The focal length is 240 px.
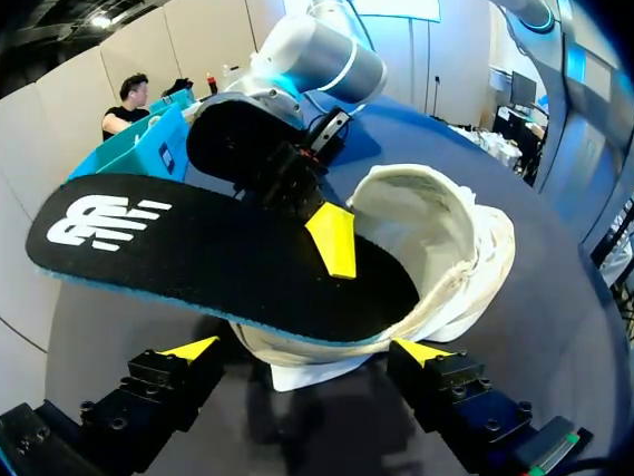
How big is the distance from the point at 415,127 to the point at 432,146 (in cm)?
10.4

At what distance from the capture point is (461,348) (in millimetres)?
168

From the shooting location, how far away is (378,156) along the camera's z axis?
1.289 ft

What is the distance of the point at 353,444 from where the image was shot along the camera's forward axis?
0.127m

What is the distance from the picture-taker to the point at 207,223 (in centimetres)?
8.7

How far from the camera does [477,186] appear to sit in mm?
322

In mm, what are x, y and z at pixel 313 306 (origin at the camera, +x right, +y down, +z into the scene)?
(-1, 28, 94)

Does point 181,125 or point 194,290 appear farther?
point 181,125

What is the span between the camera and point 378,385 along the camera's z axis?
0.524 ft

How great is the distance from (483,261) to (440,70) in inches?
101.94

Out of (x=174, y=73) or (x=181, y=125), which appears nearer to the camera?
(x=181, y=125)

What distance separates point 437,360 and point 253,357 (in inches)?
6.41

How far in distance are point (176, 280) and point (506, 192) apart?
1.513ft

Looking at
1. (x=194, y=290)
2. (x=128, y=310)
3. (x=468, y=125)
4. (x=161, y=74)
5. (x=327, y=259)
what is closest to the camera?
(x=194, y=290)

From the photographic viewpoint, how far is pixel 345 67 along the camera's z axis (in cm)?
23.6

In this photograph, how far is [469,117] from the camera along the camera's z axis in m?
2.093

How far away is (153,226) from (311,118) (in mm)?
575

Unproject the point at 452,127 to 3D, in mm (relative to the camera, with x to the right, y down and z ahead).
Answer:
(1388, -1140, 1924)

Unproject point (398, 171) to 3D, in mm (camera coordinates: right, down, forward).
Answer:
(44, -36, 119)

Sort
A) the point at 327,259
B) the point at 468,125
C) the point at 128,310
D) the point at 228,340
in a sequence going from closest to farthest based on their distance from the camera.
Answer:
the point at 327,259 → the point at 228,340 → the point at 128,310 → the point at 468,125

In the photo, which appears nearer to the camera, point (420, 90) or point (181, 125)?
point (181, 125)

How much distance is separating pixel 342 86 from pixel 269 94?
0.348 ft

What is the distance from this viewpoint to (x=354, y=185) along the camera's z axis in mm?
336
